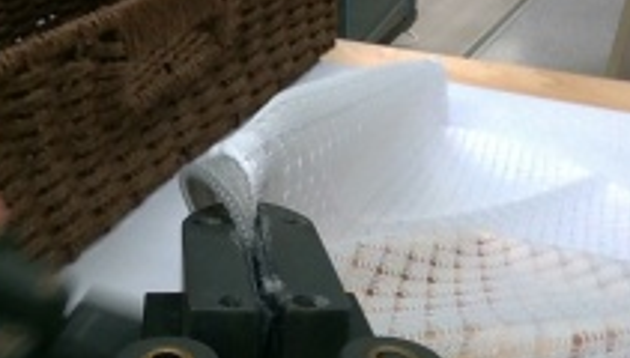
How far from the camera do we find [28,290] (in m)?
0.12

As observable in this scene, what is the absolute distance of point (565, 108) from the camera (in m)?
0.43

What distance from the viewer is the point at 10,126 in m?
0.26

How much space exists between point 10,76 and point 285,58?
22.7 cm

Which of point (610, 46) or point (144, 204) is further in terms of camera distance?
point (610, 46)

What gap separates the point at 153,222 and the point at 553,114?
0.25 metres

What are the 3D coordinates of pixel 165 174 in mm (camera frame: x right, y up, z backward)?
(-87, 3, -371)

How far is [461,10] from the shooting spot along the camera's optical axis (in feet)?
7.50

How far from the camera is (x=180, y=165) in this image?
38.3 centimetres

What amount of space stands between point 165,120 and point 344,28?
4.795ft

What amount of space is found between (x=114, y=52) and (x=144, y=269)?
0.11 m

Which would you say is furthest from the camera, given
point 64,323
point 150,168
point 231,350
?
point 150,168

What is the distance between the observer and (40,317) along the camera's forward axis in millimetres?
118

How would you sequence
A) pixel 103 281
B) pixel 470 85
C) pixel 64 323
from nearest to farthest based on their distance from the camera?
pixel 64 323, pixel 103 281, pixel 470 85

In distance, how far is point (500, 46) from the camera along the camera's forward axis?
2.02 metres

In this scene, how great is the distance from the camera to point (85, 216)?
320mm

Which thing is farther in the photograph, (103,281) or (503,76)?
(503,76)

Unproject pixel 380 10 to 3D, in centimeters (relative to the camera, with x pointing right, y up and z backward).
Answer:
(17.5, 47.5, -195.1)

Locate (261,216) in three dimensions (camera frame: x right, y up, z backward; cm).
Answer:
(-1.0, -0.7, -11.4)

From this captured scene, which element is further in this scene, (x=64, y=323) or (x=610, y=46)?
(x=610, y=46)

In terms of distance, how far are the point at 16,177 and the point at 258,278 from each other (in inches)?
8.82

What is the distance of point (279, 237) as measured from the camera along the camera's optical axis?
102 millimetres

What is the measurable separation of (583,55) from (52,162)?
1.87 m
